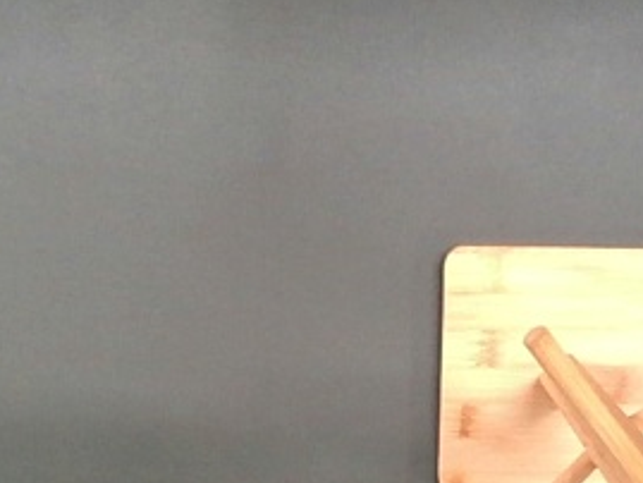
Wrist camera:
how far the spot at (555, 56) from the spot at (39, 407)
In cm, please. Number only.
38.8
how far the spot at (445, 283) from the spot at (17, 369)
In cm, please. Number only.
27.6
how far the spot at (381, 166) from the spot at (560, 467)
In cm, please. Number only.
22.0
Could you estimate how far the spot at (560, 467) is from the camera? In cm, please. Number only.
56.9
